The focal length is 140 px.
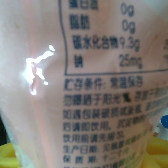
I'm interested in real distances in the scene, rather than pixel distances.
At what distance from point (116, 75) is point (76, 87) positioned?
1.4 centimetres

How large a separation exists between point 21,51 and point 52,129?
0.094 ft

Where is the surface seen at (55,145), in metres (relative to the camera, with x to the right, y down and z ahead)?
(-0.010, 0.021, 0.048)

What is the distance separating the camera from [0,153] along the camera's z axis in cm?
6.2

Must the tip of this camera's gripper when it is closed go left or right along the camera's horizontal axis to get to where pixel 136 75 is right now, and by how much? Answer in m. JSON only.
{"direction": "right", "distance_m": 0.017}

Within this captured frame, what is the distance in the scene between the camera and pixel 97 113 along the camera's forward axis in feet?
0.154

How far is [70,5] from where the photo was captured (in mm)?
43

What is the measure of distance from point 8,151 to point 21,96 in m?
0.033

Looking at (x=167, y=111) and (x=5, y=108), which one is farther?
(x=167, y=111)

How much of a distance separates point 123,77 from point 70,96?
0.063 ft

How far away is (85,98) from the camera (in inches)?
1.83

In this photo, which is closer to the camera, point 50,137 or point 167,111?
point 50,137

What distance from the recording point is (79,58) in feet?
0.151

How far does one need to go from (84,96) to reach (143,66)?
0.024 meters

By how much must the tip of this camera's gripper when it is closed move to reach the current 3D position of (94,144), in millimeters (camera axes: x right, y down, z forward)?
(1, -15, -45)

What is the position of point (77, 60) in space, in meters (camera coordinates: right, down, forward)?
(-0.002, -0.008, 0.046)

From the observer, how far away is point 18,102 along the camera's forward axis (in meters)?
0.050

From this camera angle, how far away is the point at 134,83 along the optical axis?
0.049m

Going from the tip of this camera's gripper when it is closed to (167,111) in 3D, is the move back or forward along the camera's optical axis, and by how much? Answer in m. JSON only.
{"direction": "forward", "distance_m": 0.290}

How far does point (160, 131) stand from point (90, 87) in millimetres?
378

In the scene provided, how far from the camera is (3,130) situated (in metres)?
0.411

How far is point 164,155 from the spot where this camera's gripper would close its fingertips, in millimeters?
48

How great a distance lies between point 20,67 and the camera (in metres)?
0.048

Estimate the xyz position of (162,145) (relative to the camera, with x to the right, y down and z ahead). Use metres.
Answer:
(0.039, 0.030, 0.066)

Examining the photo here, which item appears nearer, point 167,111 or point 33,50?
point 33,50
